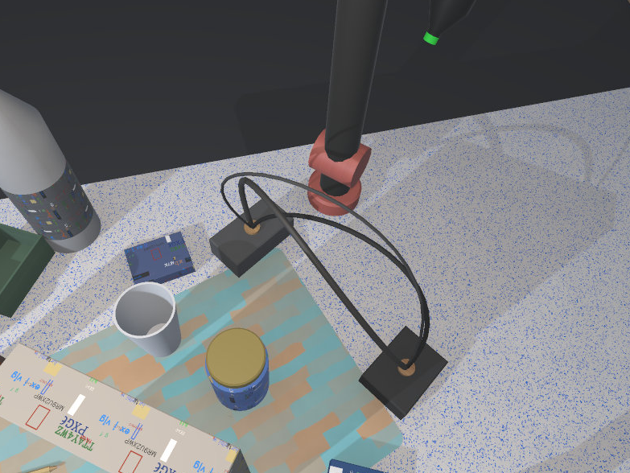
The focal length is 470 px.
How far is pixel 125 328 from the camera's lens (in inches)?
23.76

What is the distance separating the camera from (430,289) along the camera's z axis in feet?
2.50

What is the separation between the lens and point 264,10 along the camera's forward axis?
2.45m

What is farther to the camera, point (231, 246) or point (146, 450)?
point (231, 246)

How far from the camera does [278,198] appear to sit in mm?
833

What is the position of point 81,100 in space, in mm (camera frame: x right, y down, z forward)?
(-993, -581, 2023)

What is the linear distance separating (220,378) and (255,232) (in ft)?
0.85

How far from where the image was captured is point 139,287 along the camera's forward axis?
24.04 inches

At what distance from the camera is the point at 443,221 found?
83.4cm

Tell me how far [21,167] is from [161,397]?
34.4 cm

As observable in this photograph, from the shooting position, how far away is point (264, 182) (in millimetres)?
849

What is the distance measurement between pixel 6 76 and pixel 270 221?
1941mm

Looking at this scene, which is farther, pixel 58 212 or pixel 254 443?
pixel 58 212

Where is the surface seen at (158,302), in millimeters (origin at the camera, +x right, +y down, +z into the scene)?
(-213, 90, 647)

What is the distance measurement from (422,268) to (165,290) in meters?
0.41

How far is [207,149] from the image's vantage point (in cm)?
193.4
